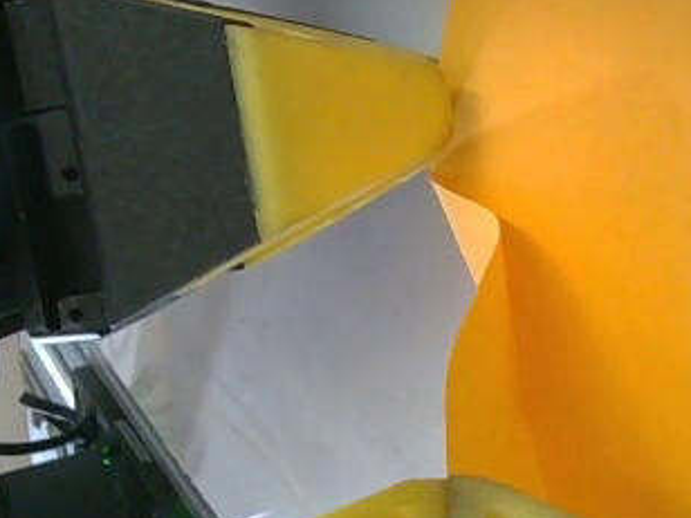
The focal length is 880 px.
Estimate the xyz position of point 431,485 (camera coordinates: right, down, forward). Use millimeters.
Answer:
(9, 23, 89)

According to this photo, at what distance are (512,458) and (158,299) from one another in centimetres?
7.0

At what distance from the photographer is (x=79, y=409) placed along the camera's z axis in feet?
1.853

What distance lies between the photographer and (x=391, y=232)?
22.9 cm

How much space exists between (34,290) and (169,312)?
0.792ft

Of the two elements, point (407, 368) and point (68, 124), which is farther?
point (407, 368)

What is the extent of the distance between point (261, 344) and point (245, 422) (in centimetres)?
4.2

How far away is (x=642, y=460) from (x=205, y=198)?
86 millimetres

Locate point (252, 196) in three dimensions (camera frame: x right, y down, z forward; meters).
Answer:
(-0.015, -0.010, 0.146)

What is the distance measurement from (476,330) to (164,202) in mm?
60

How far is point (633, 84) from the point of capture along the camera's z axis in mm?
142

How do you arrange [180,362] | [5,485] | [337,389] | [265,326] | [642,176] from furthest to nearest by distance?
[5,485] → [180,362] → [265,326] → [337,389] → [642,176]

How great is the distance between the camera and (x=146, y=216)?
0.154 metres

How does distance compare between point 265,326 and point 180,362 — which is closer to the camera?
point 265,326

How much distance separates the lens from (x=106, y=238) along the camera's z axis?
6.23 inches

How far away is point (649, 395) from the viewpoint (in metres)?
0.145

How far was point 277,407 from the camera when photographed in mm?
314

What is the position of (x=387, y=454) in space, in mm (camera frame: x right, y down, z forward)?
(12, 55, 251)

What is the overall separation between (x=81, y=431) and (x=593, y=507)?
410 mm

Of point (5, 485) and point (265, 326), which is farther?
point (5, 485)

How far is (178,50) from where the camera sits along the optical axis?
14.5 cm

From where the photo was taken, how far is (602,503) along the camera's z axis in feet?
0.514

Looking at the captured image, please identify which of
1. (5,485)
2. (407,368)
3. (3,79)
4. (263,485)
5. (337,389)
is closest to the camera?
(3,79)
